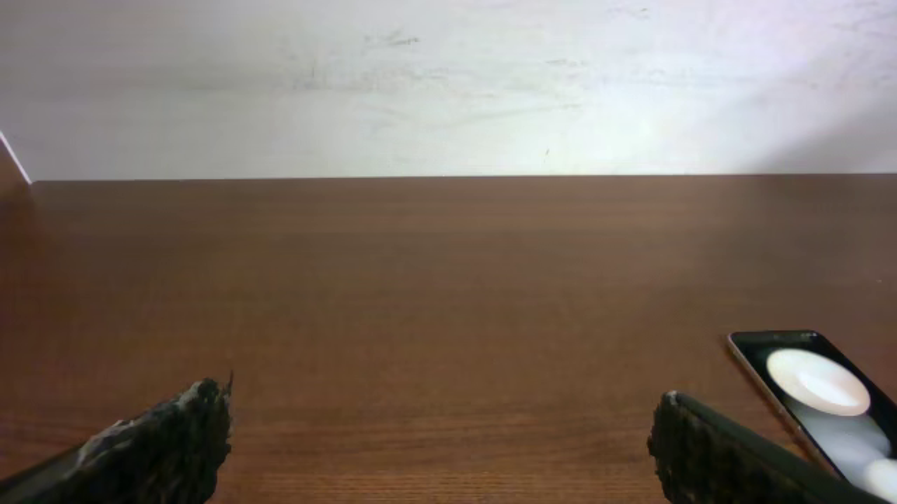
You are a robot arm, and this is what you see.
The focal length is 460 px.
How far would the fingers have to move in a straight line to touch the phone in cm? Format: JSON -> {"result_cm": 32.2}
